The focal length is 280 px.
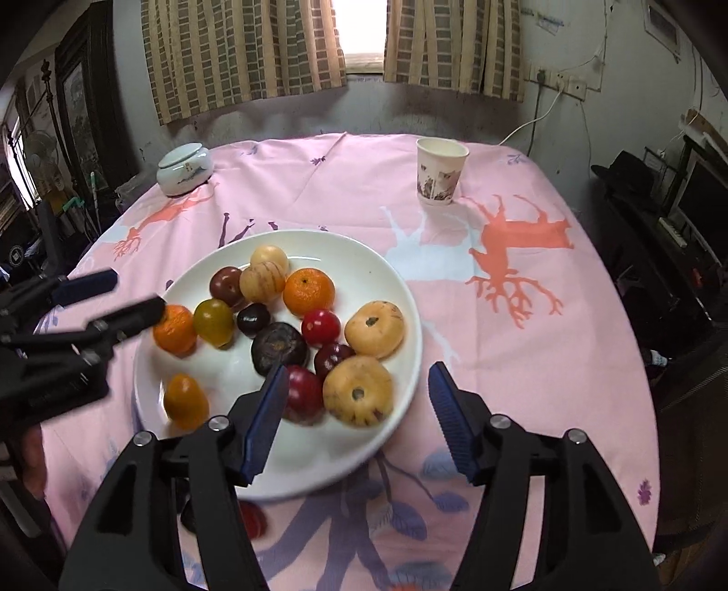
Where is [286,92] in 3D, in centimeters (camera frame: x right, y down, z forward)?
(-26.5, -72.9, 77.6)

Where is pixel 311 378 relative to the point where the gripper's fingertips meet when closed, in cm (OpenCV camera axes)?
(-3.4, 1.7, 4.8)

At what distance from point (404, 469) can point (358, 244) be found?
0.202m

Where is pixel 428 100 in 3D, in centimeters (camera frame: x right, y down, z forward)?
(24.9, -72.0, 81.9)

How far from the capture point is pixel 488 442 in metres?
0.070

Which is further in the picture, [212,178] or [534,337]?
[212,178]

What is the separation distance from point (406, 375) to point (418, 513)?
0.100m

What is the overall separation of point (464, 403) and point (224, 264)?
274mm

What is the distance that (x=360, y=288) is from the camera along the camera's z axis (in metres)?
0.260

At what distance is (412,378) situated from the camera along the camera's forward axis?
0.584 feet

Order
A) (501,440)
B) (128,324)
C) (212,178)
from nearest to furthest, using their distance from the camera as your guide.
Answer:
(501,440) → (128,324) → (212,178)

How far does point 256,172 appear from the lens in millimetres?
479

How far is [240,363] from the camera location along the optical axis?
0.221 m

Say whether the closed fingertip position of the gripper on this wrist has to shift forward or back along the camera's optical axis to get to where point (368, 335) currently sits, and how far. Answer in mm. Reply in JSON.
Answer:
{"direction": "forward", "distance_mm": 72}

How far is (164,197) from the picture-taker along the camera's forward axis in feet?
1.608

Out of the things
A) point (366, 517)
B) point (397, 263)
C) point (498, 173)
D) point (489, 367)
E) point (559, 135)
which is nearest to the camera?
point (366, 517)

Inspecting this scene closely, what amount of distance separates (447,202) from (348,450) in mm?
333

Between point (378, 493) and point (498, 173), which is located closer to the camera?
point (378, 493)

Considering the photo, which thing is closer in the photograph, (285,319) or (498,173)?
(285,319)

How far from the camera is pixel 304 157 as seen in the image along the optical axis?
0.498 metres

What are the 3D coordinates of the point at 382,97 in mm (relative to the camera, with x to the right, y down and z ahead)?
(81, -741, 844)

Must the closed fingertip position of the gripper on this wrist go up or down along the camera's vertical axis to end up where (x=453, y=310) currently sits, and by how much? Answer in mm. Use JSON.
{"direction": "up", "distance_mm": 25}

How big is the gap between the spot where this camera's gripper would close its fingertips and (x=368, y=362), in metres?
0.045

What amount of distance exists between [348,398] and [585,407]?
0.648ft

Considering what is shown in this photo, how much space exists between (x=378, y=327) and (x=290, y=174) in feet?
1.241

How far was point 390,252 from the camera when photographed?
0.304 meters

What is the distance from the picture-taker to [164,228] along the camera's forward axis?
392 millimetres
